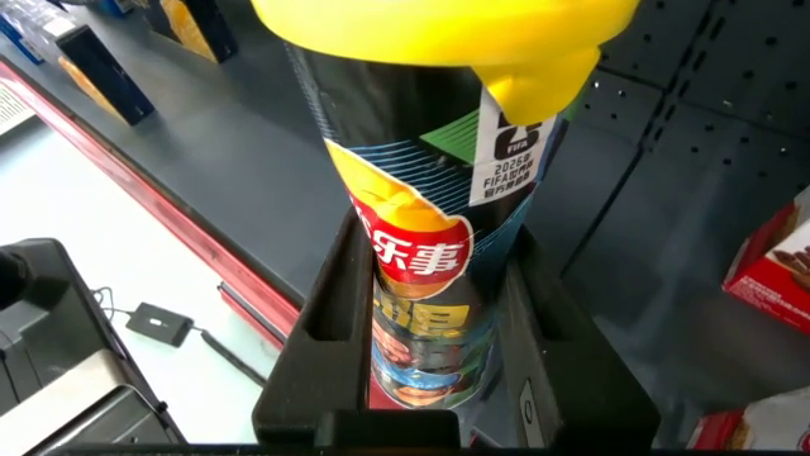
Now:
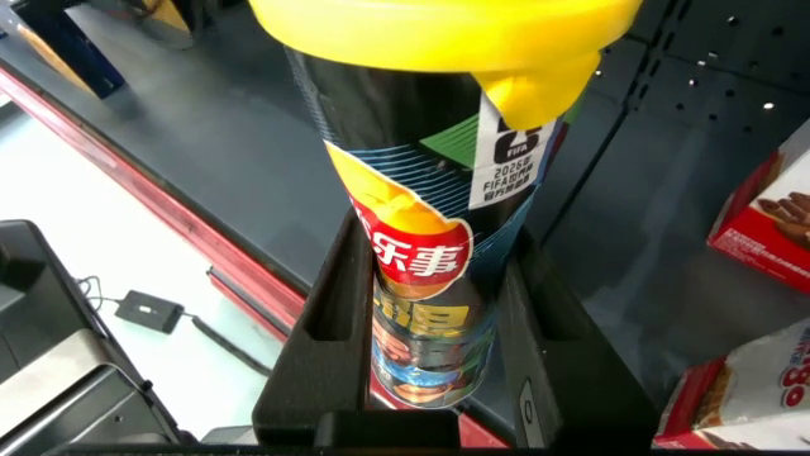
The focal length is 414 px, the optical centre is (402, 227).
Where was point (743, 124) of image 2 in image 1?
[758, 170]
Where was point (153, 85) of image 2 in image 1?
[180, 112]
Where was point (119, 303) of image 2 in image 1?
[130, 315]
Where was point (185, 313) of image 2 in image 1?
[194, 327]
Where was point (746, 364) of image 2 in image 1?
[763, 422]
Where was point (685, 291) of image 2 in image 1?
[700, 336]
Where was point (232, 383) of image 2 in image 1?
[238, 399]
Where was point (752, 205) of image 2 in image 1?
[768, 256]
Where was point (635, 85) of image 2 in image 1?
[651, 127]
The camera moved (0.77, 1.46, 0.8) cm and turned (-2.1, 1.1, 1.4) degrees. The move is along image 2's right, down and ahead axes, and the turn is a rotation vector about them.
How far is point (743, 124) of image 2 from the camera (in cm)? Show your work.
In image 1: (758, 170)
Lens distortion: small
Corrected for the turn = (758, 170) rotated by (2.1, -1.1, -1.4) degrees = (745, 147)
Parallax in y = 147 - 124 = 23 px
Pixels from centre = 147 - 227 = -80 px
Depth = (focal length × move down - pixels from centre × move ahead) / parallax = (414 × 1.46 - (-80) × 0.8) / 23 = (604.44 - (-64)) / 23 = 668.44 / 23 = 29.1 cm
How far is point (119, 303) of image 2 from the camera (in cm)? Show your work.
In image 1: (130, 315)
Lens distortion: small
Corrected for the turn = (130, 315) rotated by (2.1, -1.1, -1.4) degrees = (123, 307)
Parallax in x = 123 - 119 = 4 px, too small to triangulate
Depth ≈ 130.0 cm
